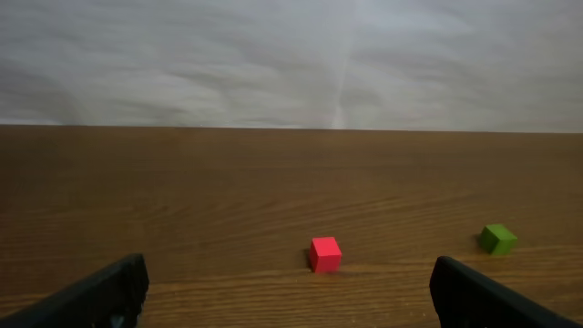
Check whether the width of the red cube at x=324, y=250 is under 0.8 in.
no
